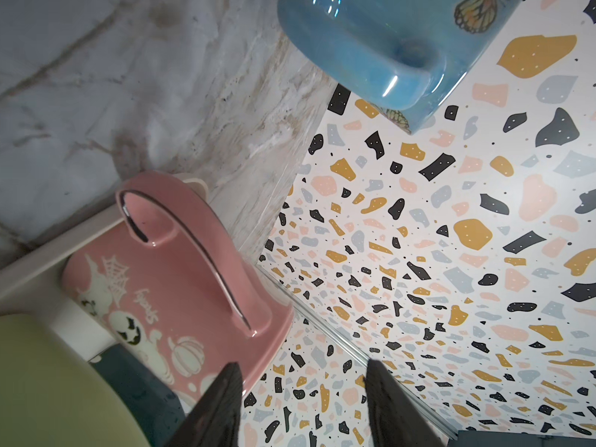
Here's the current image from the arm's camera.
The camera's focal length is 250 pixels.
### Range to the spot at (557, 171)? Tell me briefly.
I'd say 325 millimetres.

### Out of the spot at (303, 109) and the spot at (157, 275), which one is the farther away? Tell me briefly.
Farther: the spot at (303, 109)

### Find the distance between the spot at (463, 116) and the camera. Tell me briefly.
That's 350 millimetres.

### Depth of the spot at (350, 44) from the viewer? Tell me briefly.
Around 115 millimetres.

